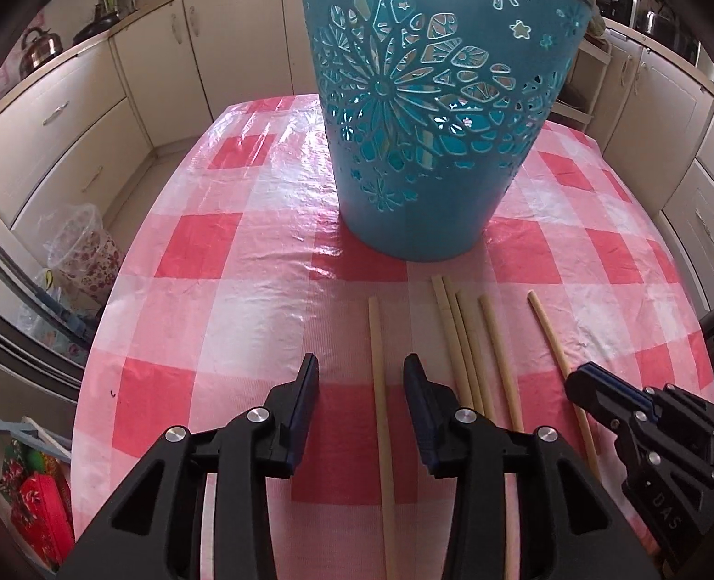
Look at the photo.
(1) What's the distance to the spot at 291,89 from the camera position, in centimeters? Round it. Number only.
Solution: 87
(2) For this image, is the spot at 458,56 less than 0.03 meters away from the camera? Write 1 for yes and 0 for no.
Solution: 0
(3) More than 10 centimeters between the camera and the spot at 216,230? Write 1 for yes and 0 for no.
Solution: 1
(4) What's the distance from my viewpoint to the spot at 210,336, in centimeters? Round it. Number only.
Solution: 13
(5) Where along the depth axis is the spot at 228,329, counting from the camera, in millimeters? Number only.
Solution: 135
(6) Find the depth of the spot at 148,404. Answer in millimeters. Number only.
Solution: 110
